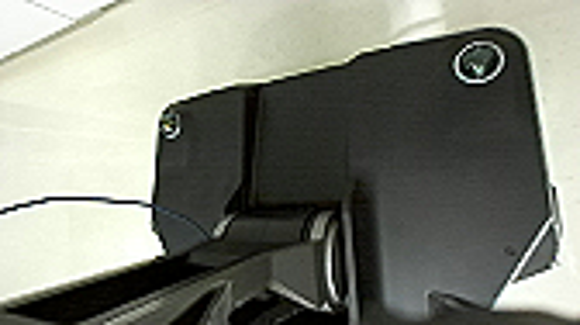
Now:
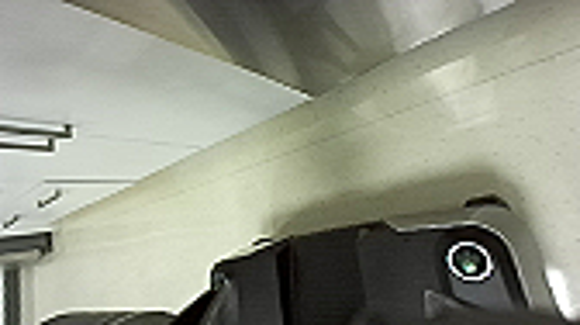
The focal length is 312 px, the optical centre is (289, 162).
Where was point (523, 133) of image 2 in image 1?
[527, 0]
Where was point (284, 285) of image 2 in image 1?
[250, 125]
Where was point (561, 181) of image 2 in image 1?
[554, 51]
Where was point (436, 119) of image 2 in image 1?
out of view
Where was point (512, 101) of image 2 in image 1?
out of view
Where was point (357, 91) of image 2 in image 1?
out of view
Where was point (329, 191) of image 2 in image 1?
[306, 62]
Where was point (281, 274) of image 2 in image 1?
[248, 113]
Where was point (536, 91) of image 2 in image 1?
out of view
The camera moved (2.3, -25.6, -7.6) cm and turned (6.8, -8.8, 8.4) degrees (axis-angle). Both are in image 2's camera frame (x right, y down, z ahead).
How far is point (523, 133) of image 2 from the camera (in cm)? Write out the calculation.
Same point in image 1: (527, 0)
Lens distortion: small
Without the rotation = (527, 0) rotated by (-6.8, 8.8, -8.4) degrees = (567, -11)
Parallax in y = -11 - 133 = -144 px
Pixels from centre = -11 - 162 = -173 px
Depth = (focal length * move down - pixels from centre * move ahead) / parallax = (312 * (-25.6) - (-173) * (-7.6)) / (-144) = (-7987.2 - 1314.8) / (-144) = -9302 / (-144) = 64.6 cm
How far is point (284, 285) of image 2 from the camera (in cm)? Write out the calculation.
Same point in image 1: (250, 125)
Lens distortion: small
Without the rotation = (250, 125) rotated by (-6.8, 8.8, -8.4) degrees = (296, 165)
Parallax in y = 165 - 285 = -120 px
Pixels from centre = 165 - 162 = 3 px
Depth = (focal length * move down - pixels from centre * move ahead) / parallax = (312 * (-25.6) - 3 * (-7.6)) / (-120) = (-7987.2 - (-22.8)) / (-120) = -7964.4 / (-120) = 66.4 cm
